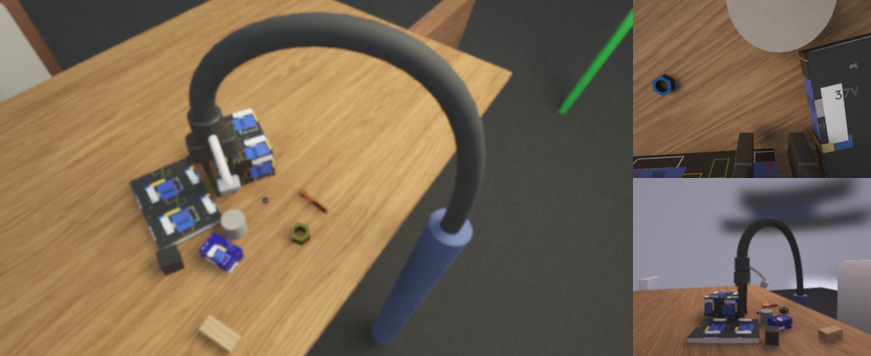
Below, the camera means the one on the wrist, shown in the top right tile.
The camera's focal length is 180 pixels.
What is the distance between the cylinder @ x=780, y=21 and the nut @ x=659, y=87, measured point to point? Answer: ~9.8 cm
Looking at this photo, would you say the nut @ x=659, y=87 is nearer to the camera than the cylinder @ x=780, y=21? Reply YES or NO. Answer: NO
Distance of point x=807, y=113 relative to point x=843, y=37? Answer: ~5.9 cm
